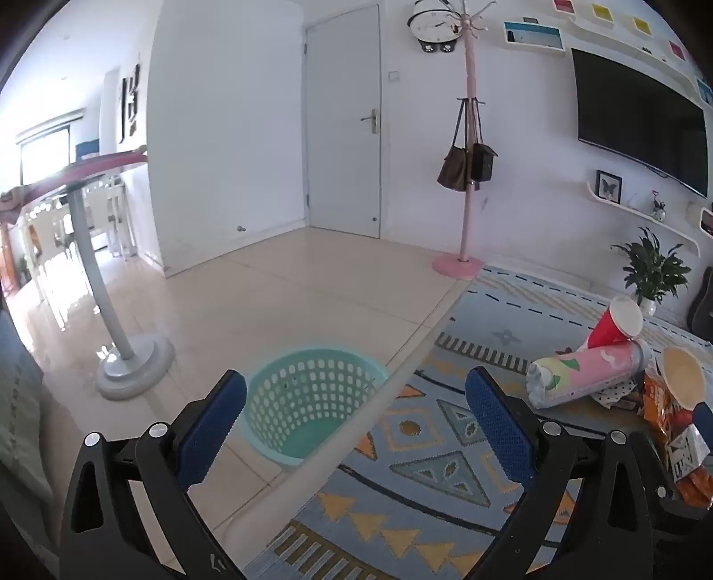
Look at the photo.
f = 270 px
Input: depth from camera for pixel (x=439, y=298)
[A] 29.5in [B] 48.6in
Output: B
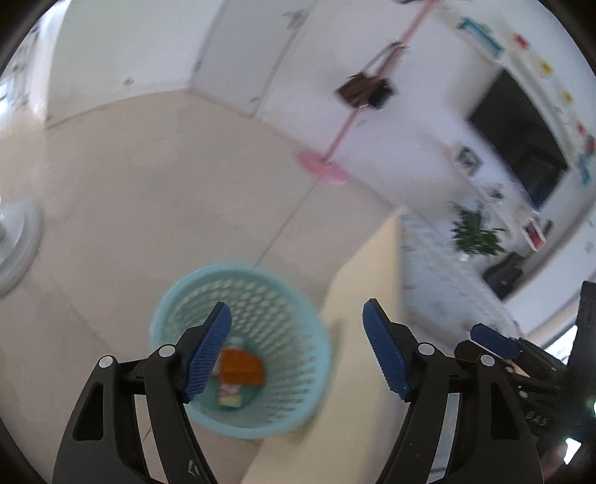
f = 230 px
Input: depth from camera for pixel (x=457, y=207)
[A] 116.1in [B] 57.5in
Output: B
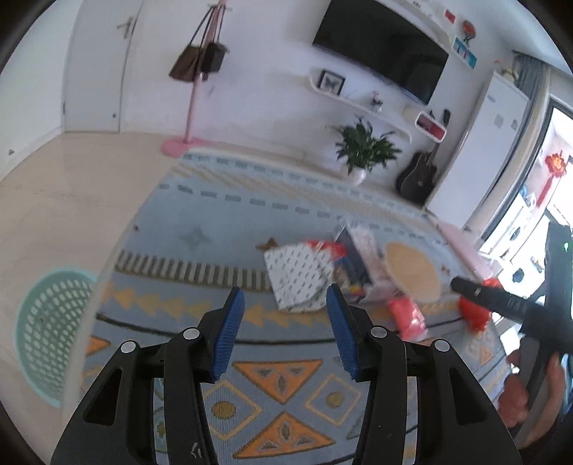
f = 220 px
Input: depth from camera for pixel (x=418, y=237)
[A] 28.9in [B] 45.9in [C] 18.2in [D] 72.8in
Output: C
